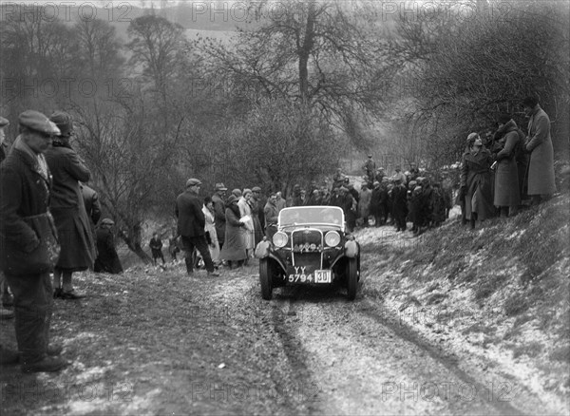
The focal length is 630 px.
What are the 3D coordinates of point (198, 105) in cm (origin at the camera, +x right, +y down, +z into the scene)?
(-448, -526, 3253)

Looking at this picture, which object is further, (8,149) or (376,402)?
(8,149)

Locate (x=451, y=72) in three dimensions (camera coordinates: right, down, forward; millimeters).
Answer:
(3346, -2717, 12664)

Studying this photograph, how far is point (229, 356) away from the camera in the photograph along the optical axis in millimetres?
6340

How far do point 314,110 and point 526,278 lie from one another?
72.5ft

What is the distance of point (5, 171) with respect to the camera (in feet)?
17.2

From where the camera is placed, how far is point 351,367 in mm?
6227

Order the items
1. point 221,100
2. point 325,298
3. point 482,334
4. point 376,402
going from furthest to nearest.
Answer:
point 221,100
point 325,298
point 482,334
point 376,402

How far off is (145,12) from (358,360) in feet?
149

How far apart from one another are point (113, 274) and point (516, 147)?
7398mm

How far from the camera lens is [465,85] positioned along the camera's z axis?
12406mm

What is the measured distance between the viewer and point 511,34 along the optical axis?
11305mm

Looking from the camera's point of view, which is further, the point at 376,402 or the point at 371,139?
the point at 371,139

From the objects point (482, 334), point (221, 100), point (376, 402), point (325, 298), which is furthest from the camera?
point (221, 100)

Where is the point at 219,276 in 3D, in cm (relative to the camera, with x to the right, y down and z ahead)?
(-134, 142, 1300)

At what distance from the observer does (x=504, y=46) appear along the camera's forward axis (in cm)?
1133

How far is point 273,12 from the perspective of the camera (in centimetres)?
2816

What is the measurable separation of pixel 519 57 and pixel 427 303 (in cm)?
496

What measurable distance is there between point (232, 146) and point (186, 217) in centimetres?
1505

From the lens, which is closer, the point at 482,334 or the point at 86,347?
the point at 86,347

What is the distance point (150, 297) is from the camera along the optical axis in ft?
29.0

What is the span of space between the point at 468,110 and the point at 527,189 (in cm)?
296

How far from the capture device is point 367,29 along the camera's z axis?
2856 centimetres
